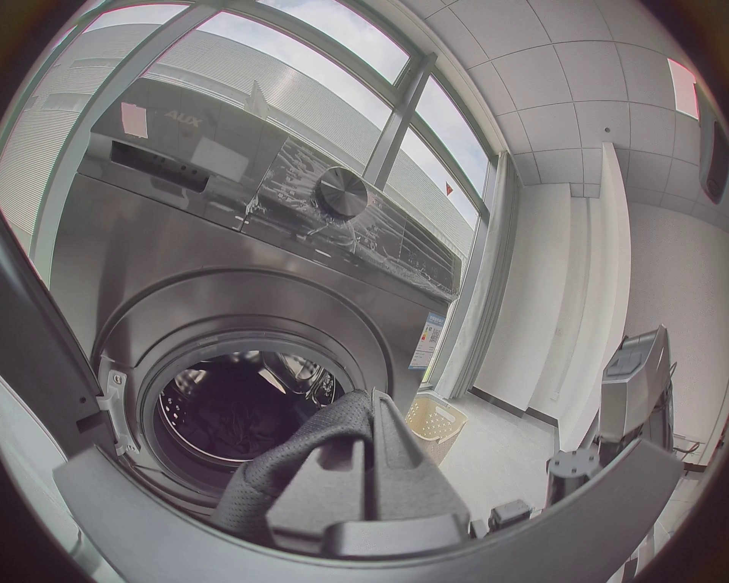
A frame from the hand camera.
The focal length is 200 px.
Which is farther out, point (471, 156) or point (327, 171)? -> point (471, 156)
Between point (419, 297) and point (403, 269), how far is it? (Unit: cm) Just the number. -> 6.8
Is point (208, 287) located more distant from the camera compared to point (384, 340)? Reply YES or NO. -> NO
camera to point (419, 297) distance pls
(Unit: cm) Just the number. -> 31.5
If I'm looking through this camera, how far away is point (403, 269)? (Unit: cm) Just the number. -> 27.3
Distance from point (384, 340) to point (327, 171)? (Unit: cm) Just the number. -> 23.9
